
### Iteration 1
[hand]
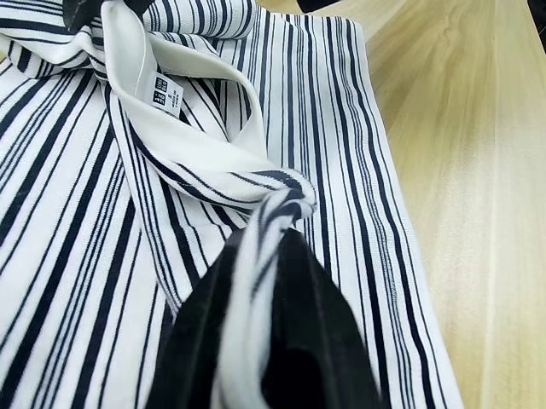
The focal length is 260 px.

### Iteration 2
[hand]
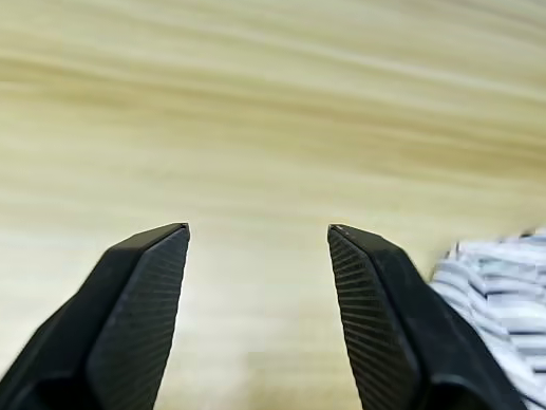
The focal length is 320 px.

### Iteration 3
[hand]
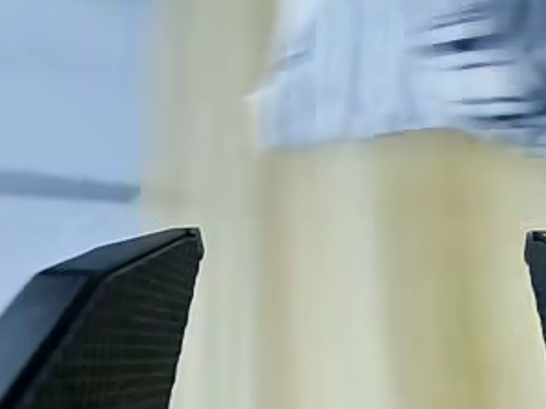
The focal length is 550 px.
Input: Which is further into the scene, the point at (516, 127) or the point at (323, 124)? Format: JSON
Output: {"result": "point at (323, 124)"}
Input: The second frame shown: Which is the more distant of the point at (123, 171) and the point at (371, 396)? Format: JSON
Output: {"result": "point at (123, 171)"}
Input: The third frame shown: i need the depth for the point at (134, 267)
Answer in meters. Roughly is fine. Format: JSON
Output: {"result_m": 0.08}
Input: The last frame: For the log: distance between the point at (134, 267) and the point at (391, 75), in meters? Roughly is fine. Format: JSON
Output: {"result_m": 0.17}
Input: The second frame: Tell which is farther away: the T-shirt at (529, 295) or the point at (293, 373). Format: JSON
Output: {"result": "T-shirt at (529, 295)"}
